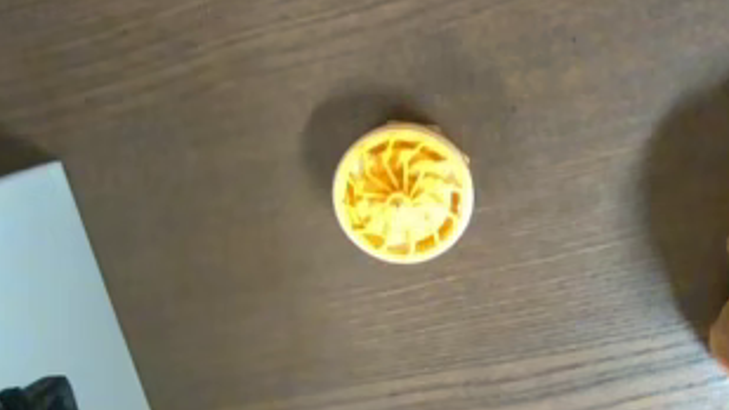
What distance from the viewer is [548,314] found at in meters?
0.312

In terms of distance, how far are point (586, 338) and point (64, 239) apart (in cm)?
21.7

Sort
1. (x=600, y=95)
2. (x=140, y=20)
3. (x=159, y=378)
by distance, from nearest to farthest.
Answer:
(x=600, y=95), (x=140, y=20), (x=159, y=378)

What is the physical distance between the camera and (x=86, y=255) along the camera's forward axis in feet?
1.094

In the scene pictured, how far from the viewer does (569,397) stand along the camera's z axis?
319 millimetres

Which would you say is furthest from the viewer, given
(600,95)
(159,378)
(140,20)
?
(159,378)

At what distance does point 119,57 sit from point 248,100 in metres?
0.057

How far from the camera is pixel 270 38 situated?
0.303 metres

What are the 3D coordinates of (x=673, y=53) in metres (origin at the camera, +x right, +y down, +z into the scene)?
(0.117, -0.058, 0.279)

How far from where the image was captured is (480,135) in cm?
29.9

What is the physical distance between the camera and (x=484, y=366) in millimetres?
322

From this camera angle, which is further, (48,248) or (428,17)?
(48,248)

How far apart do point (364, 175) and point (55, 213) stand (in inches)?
5.22

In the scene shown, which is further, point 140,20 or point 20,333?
point 140,20

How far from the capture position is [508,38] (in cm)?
28.8

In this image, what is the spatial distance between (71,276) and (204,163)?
0.071 m

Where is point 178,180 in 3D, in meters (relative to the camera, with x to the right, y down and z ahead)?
(-0.077, -0.011, 0.324)

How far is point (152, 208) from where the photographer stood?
1.080 ft

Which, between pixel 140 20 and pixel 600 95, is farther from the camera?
pixel 140 20

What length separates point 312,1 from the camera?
0.297 meters

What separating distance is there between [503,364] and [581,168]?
0.288 feet

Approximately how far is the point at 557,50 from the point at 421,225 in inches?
3.34

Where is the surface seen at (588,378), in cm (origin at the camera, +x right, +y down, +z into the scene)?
(9.3, 7.1, 31.5)
